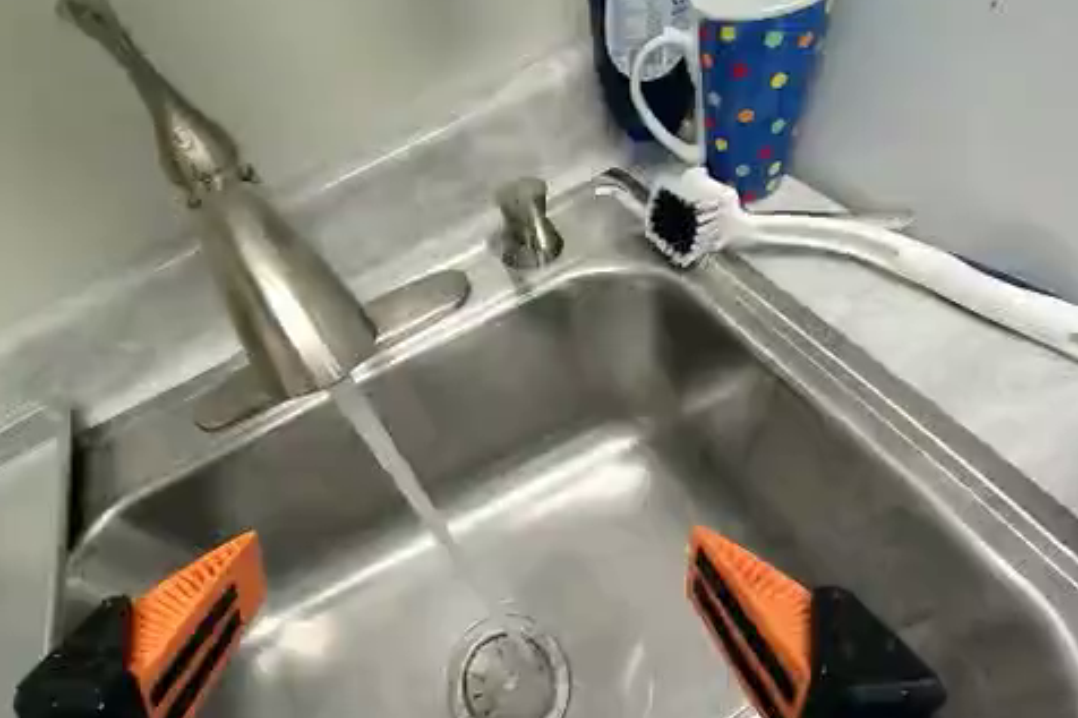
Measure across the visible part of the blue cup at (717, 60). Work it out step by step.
Actual size ≈ 11.2 cm
Opposite edges: (647, 41), (809, 86)
Size in the image = sqrt((809 - 647)^2 + (86 - 41)^2) = 168 px
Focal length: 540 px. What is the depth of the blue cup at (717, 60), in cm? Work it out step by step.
Depth = focal length * actual size / size in the image = 540 * 11.2 / 168 = 36.0 cm
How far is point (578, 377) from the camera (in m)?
0.51
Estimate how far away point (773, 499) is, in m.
0.42
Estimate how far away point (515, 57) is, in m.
0.46
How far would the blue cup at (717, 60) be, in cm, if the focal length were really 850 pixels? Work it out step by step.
Depth = focal length * actual size / size in the image = 850 * 11.2 / 168 = 56.7 cm
